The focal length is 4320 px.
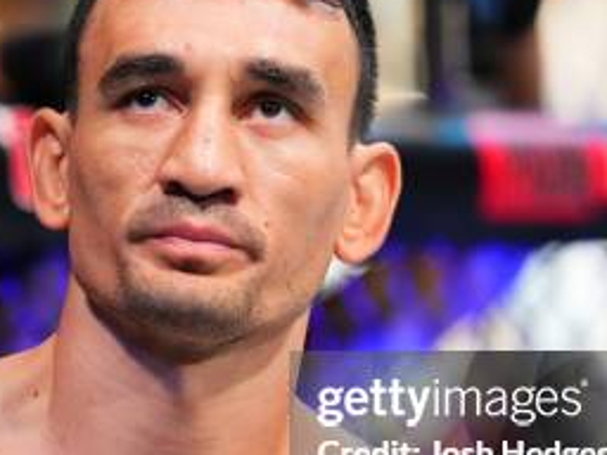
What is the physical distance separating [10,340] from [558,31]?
16.2ft

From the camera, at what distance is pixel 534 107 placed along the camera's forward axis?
484cm

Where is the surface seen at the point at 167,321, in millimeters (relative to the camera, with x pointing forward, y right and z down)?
(3196, -101, 69)

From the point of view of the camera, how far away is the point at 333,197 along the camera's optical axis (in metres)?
3.34

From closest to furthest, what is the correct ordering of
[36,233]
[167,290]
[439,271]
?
[167,290]
[36,233]
[439,271]

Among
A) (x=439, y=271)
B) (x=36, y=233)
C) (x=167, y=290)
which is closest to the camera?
(x=167, y=290)

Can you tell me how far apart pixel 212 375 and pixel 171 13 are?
33 cm

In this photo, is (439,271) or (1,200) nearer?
(1,200)

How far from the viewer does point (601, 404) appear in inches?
159

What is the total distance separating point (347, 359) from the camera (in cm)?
404

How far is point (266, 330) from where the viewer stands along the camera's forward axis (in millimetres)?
3369

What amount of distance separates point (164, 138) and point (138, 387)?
11.2 inches

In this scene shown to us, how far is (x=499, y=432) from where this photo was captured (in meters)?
3.92

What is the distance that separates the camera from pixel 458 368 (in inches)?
153

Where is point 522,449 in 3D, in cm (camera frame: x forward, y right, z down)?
(390, 20, 20)

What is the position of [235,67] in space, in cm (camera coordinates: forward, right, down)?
(320, -5, -12)

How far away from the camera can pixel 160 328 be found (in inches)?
127

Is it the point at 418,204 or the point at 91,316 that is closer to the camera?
the point at 91,316

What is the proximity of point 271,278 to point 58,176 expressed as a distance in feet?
0.82

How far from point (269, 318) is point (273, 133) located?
0.14 m

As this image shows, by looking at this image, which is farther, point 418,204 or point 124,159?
point 418,204

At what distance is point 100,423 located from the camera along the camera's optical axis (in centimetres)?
341

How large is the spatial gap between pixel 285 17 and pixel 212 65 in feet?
0.30
